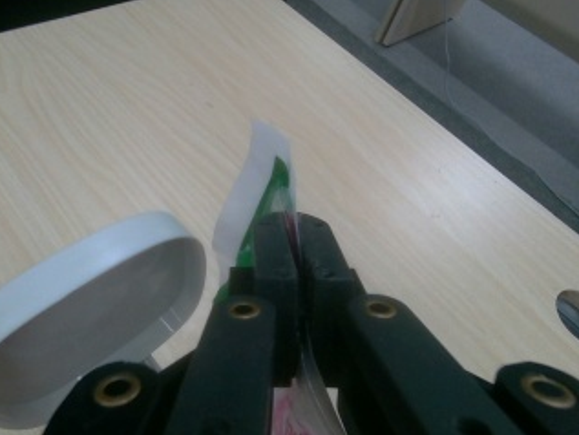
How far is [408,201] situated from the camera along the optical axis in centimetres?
37.8

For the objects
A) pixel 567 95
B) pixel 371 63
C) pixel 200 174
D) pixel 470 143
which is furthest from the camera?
pixel 567 95

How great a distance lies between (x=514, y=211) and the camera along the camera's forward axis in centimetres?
41.0

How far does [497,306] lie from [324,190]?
169 millimetres

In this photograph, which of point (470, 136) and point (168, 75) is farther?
point (470, 136)

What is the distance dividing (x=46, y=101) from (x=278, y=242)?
0.343 metres

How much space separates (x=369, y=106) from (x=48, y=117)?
32.0 centimetres

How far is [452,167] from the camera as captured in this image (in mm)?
421

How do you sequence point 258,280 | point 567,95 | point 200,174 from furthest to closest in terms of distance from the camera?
1. point 567,95
2. point 200,174
3. point 258,280

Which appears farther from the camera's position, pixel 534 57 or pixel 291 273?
pixel 534 57

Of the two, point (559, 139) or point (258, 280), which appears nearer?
point (258, 280)

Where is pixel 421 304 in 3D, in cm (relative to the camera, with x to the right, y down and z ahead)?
(10.2, 6.8, 32.2)

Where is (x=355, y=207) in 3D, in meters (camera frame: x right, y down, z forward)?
(0.057, -0.009, 0.359)

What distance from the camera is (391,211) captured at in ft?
1.205

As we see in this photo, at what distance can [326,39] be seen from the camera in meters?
0.492

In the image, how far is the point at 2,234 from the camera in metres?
0.264

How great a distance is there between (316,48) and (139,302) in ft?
1.379

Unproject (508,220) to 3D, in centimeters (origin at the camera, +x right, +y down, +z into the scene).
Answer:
(20.8, 0.3, 40.0)

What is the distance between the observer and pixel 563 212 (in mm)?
1361

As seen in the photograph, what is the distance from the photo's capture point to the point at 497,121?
154.3 centimetres

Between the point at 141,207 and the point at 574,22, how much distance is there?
146.6 cm

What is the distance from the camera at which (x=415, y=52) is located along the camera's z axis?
1655 millimetres

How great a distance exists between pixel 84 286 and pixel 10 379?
0.042 metres
